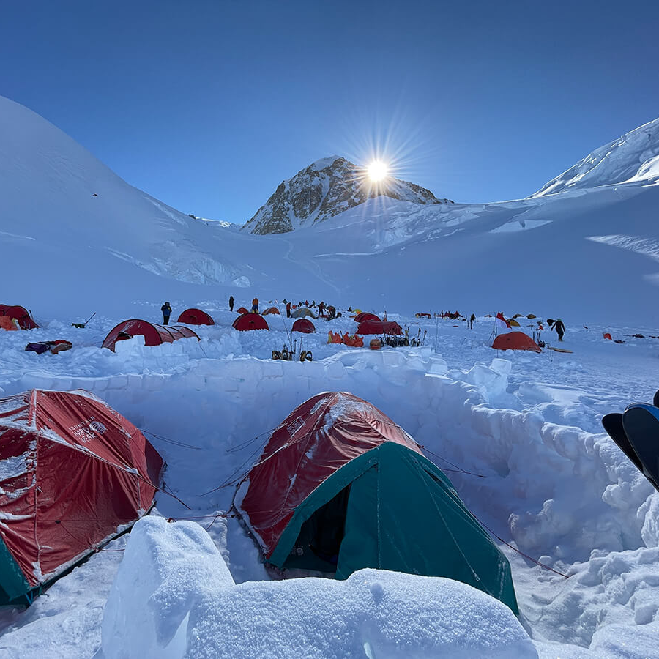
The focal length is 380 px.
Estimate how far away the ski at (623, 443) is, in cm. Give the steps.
Edges: (617, 412), (641, 472)
Real size ≈ 40.0 cm
Apparent size = √((641 - 617)² + (472 - 412)²) = 65 px
Distance = focal length × real size / apparent size = 380 × 40.0 / 65 = 233.8 cm
